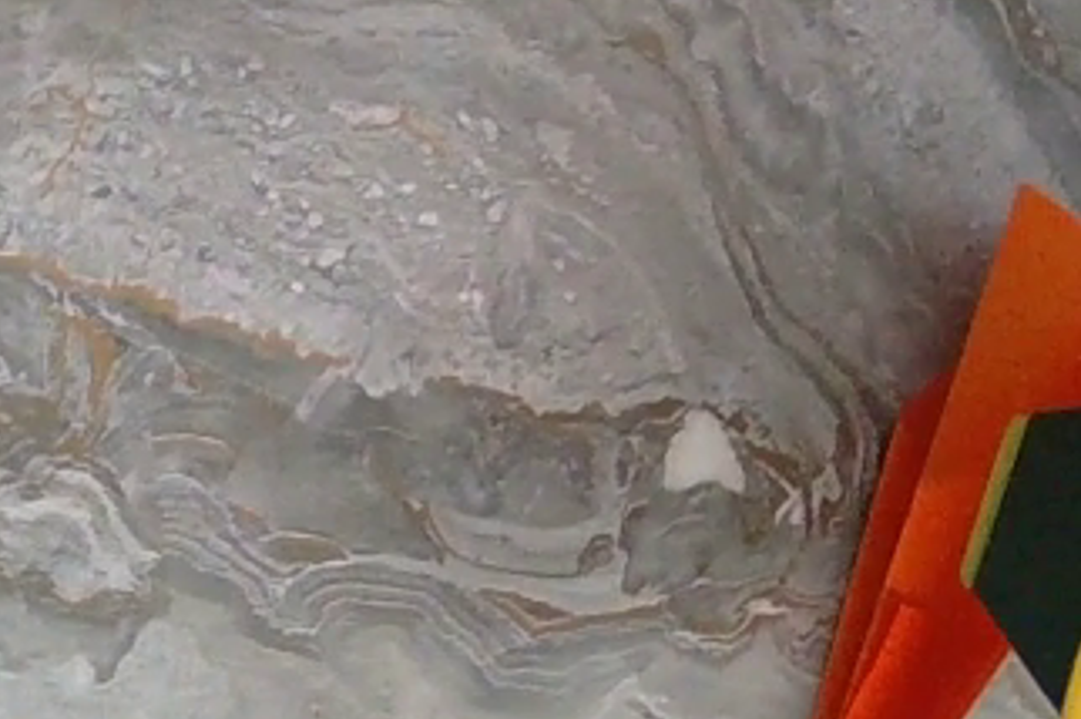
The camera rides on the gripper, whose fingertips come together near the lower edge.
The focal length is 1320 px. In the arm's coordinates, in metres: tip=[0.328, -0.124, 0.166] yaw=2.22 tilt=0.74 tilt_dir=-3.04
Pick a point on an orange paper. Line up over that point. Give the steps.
Orange paper: at (1069, 330)
Where the gripper would land: (30, 547)
Gap right in the image ≈ 0.239 m
Gap up in the image ≈ 0.042 m
Image right, in the arm's axes = (cos(yaw), sin(yaw)) = (cos(2.22), sin(2.22)) = (-0.605, 0.797)
Image up, in the arm's axes = (-sin(yaw), cos(yaw)) = (-0.797, -0.605)
Move = gap right · image right + gap up · image up = 0.239 · (-0.605, 0.797) + 0.042 · (-0.797, -0.605) = (-0.178, 0.165) m
Goal = tip + move = (0.328, -0.124) + (-0.178, 0.165) = (0.150, 0.041) m
Distance to move = √((-0.178)² + 0.165²) = 0.243 m
Lined up to begin with (within 0.02 m)? 0.243 ≥ 0.02, so no
